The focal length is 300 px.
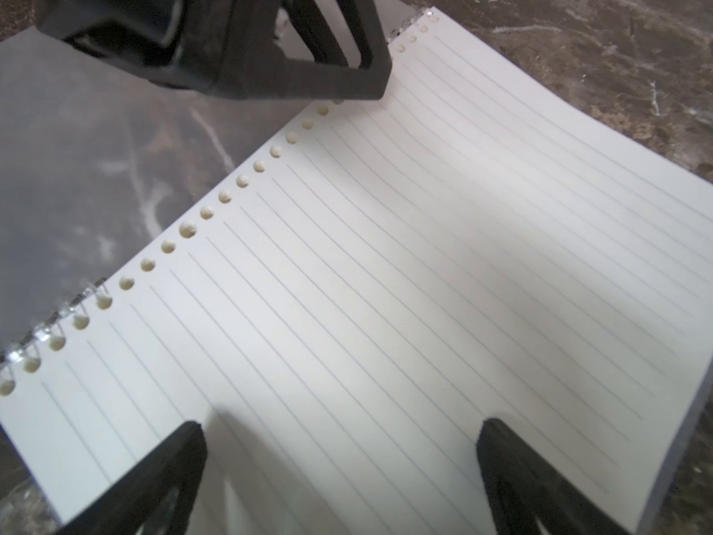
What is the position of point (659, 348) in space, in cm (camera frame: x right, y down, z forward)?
(11.2, 2.8, 11.8)

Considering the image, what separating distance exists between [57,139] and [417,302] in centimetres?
19.2

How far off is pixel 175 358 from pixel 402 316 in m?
0.086

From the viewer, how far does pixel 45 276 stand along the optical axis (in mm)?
117

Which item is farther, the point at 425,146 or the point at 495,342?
the point at 425,146

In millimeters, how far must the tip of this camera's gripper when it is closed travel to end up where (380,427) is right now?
15

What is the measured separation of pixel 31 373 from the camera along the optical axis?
0.103 meters

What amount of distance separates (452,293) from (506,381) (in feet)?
0.113

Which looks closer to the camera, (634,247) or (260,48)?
(260,48)

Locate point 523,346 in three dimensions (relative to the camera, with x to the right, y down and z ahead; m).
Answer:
(0.062, 0.027, 0.115)

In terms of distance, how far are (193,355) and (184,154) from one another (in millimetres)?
92

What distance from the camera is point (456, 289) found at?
12.2cm

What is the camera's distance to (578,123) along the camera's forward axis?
156 millimetres

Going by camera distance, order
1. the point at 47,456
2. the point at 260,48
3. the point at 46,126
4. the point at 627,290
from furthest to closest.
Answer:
the point at 46,126
the point at 627,290
the point at 47,456
the point at 260,48

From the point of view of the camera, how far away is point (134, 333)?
11.0cm

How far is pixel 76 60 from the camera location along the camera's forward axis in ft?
0.535

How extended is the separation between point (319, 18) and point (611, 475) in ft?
0.617

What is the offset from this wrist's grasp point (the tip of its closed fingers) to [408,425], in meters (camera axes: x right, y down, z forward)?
(0.022, 0.000, 0.009)

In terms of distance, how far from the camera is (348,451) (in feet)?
0.331

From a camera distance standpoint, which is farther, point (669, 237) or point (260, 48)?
point (669, 237)

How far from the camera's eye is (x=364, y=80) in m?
0.114

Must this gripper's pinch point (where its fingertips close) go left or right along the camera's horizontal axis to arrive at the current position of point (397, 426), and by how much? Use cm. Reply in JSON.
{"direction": "right", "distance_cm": 1.9}

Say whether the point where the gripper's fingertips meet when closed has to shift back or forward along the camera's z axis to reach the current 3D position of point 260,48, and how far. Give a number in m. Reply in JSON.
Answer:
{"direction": "back", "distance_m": 0.026}

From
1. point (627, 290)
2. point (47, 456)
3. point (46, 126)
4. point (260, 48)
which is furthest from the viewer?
point (46, 126)

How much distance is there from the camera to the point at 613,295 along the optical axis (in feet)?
0.405

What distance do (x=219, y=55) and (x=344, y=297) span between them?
0.265 feet

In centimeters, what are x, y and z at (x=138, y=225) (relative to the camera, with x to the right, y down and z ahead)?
(-9.7, -1.7, 12.7)
